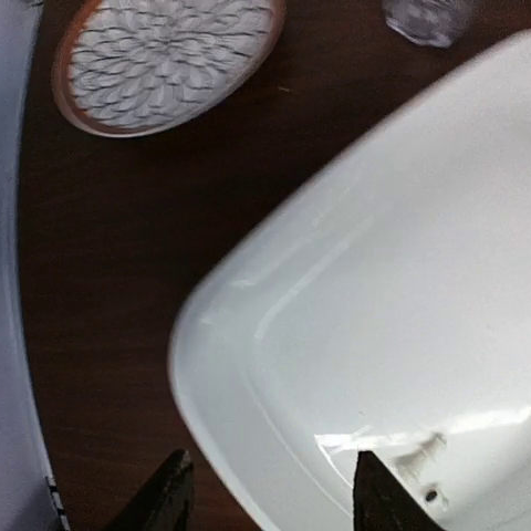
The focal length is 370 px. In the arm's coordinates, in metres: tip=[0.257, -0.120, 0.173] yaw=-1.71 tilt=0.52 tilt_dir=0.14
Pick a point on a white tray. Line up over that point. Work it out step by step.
White tray: pixel (417, 314)
Where the gripper would land: (310, 369)
Offset right in the picture ≈ 0.073 m
Offset up in the picture ≈ 0.038 m
Picture right, in the arm's axes = (cos(yaw), sin(yaw)) = (cos(-1.71), sin(-1.71)) = (-0.139, -0.990)
Picture up, in the arm's axes = (-sin(yaw), cos(yaw)) = (0.990, -0.139)
Move = offset right · picture right + offset up · picture up = 0.073 · (-0.139, -0.990) + 0.038 · (0.990, -0.139) = (0.027, -0.078) m
Target = tip + move = (0.257, -0.120) + (0.027, -0.078) = (0.284, -0.198) m
Distance to move = √(0.027² + (-0.078)²) = 0.083 m
Lined up before moving (within 0.02 m)? 0.083 ≥ 0.02, so no
